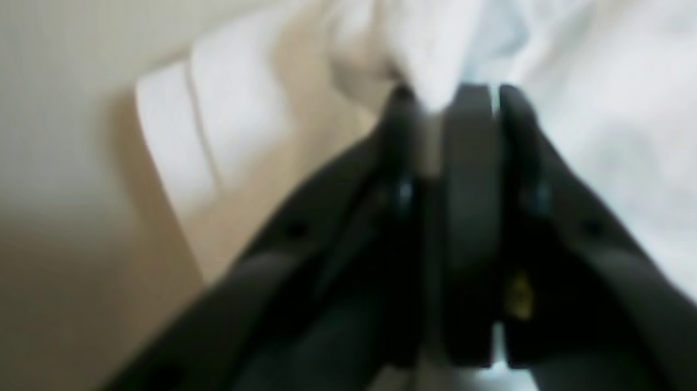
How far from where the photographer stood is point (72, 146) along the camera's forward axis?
203 mm

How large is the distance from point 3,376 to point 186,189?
99 mm

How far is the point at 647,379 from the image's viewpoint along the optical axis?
0.061 metres

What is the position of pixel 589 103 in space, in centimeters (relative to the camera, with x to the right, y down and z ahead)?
(5.0, -1.9, 13.1)

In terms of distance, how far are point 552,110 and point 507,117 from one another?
0.101 ft

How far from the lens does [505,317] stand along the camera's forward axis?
0.323 feet

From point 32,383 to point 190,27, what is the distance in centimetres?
12.6

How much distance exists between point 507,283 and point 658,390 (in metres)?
0.039

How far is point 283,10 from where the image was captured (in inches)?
6.60

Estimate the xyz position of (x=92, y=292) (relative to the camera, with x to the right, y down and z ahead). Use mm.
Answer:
(-74, 28, 215)

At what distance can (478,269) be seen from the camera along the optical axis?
0.315 feet

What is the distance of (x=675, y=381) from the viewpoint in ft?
0.191

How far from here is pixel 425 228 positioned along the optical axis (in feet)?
0.336

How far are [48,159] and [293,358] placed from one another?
0.501 feet

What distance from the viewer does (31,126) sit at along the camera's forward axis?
20.6 cm

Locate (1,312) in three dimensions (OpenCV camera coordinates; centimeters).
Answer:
(-10.4, 3.5, 22.6)

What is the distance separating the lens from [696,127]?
129mm

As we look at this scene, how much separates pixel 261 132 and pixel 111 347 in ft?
0.296
